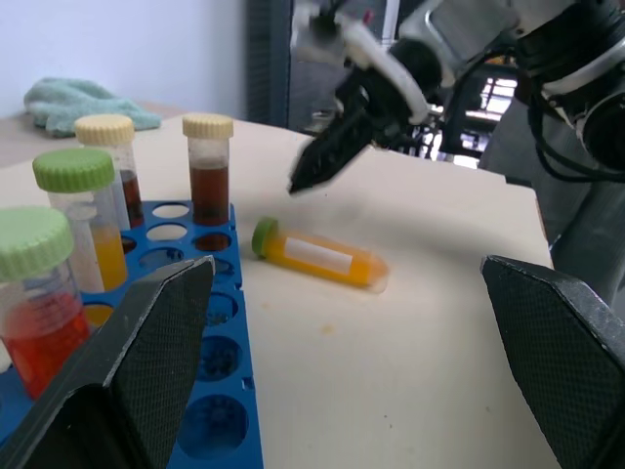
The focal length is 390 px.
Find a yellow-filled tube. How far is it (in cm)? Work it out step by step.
Pixel: (317, 256)
Endpoints: (254, 235), (386, 279)
Size in the image = √((386 − 254)² + (279 − 235)²) = 139 px
True size ≈ 11.3 cm
Distance from the camera = focal length × true size ÷ size in the image = 390 × 11.3 ÷ 139 = 31.7 cm
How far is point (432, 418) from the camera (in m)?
0.21
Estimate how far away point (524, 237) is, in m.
0.41
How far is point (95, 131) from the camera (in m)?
0.23
